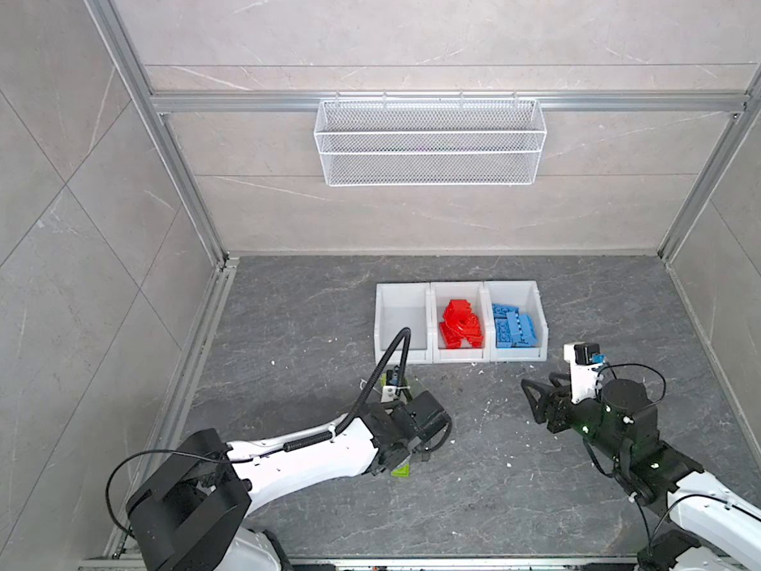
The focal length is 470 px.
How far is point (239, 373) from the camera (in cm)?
101.3
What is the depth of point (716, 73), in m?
0.92
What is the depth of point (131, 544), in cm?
81.4
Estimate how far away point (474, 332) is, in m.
1.02
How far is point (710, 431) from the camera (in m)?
0.93
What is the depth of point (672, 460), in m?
0.62
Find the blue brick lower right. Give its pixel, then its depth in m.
(515, 329), 1.013 m
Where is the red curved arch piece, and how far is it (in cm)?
(459, 323), 101.2 cm
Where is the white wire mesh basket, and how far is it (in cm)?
(356, 146), 90.3 cm
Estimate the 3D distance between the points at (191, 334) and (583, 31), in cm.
106.6
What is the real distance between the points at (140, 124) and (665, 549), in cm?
118.0
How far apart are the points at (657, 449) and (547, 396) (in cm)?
16.3
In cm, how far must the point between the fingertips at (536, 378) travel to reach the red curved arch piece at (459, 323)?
23.5
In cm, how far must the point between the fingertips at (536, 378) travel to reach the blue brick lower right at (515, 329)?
19.7
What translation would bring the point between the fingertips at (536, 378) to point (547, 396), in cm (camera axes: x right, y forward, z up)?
-0.6, -9.8, -1.1
